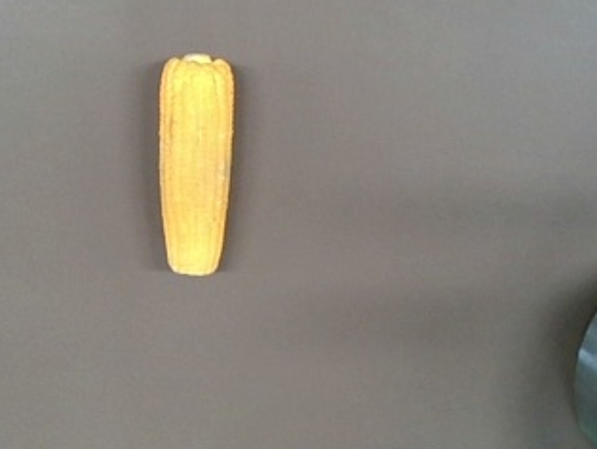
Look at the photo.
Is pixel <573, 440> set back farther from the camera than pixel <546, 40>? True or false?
True.
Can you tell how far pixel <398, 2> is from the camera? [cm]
53.1
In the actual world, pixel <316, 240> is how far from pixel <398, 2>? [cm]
18.4
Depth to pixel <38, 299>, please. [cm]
55.3
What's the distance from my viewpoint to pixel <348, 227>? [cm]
56.8
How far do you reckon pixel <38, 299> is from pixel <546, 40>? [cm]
42.6
